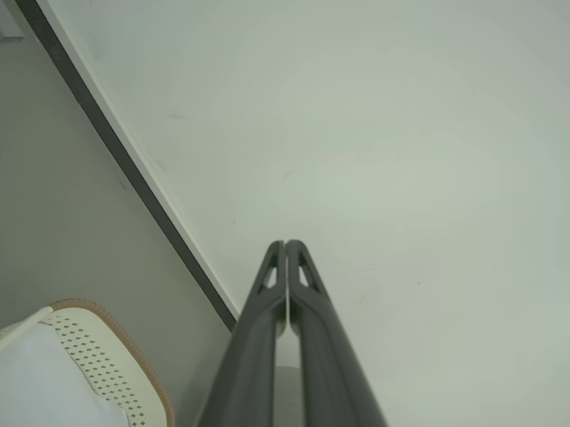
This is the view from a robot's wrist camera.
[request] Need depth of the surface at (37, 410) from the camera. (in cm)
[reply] About 35.0 cm
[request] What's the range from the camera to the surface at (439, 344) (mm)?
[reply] About 838 mm
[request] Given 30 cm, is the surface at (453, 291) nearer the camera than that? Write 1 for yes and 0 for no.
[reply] 0
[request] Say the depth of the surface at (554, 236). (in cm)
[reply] About 64.6 cm
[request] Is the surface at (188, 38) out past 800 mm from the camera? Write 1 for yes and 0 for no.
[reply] 0
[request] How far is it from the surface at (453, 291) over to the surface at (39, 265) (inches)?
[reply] About 35.7 in
